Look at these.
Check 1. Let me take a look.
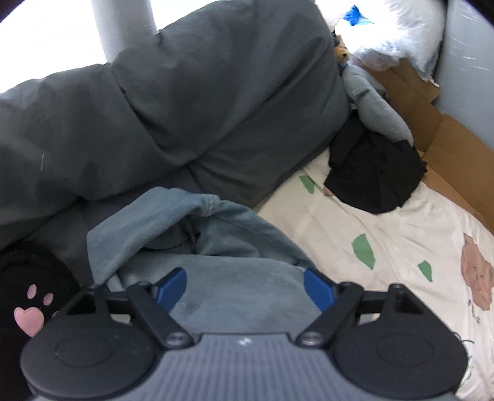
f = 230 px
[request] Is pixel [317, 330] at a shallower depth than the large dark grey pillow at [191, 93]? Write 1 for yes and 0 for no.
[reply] 1
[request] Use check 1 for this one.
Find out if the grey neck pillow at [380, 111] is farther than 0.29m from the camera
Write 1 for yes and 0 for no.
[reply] 1
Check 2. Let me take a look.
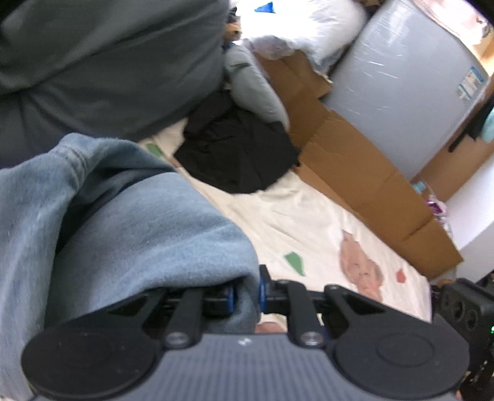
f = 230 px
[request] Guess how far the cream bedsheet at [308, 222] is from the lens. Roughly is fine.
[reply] Roughly 0.51m.
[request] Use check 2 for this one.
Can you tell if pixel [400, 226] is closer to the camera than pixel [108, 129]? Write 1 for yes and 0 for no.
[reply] 0
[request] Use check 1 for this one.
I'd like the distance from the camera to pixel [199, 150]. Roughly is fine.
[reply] Roughly 0.33m.
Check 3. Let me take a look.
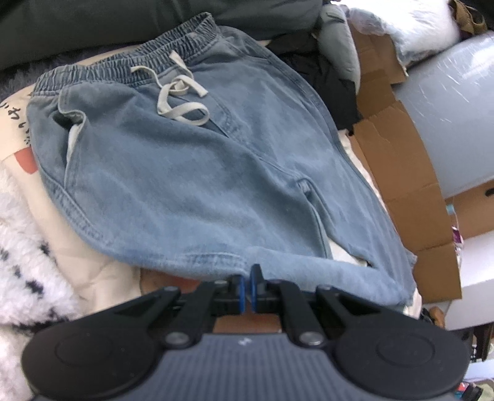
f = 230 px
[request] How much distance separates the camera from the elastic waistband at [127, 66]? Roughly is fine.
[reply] Roughly 0.21m.
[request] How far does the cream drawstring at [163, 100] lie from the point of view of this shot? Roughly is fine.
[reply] Roughly 0.24m.
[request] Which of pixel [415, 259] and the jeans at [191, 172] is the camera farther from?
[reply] Pixel [415, 259].
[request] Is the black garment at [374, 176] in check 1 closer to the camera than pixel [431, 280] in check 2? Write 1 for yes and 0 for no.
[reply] 1
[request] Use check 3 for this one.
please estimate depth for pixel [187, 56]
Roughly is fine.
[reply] Roughly 0.27m.
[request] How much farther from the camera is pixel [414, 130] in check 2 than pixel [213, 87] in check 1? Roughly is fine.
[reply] 0.29m.
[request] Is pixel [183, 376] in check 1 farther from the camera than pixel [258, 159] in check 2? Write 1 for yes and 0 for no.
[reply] 0
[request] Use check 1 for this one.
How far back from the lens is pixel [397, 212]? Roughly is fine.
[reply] Roughly 0.45m.
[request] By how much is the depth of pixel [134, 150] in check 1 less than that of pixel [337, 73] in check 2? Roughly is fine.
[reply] 0.36m.
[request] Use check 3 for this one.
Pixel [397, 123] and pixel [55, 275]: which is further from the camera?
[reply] Pixel [397, 123].
